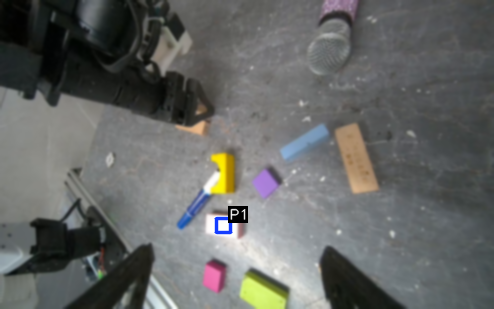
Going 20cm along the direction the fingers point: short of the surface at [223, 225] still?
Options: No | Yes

No

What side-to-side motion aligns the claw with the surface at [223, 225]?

Left 1.9cm

